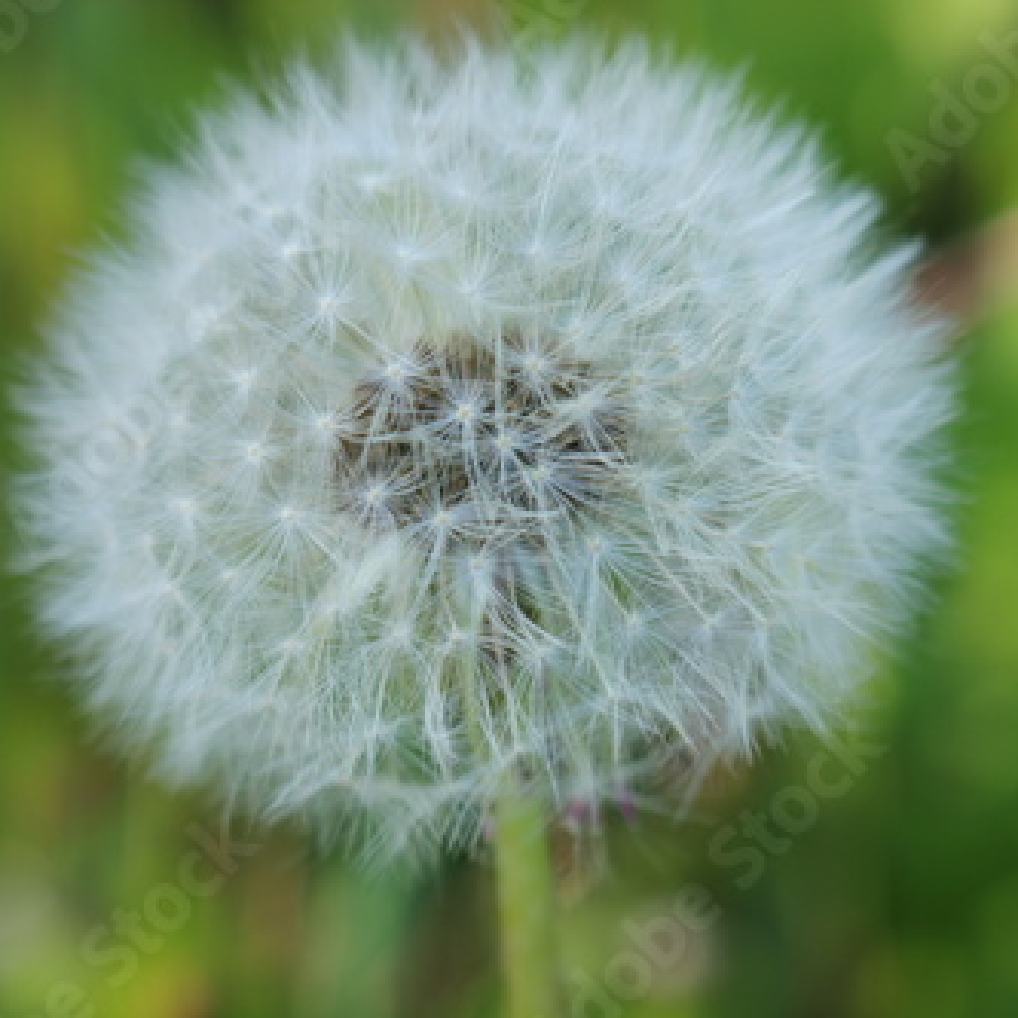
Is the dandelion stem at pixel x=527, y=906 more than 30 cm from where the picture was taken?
no
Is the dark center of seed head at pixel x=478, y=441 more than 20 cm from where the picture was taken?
no
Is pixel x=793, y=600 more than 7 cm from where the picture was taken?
yes
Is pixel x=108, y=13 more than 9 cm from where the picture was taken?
yes
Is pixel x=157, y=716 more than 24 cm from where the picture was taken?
no
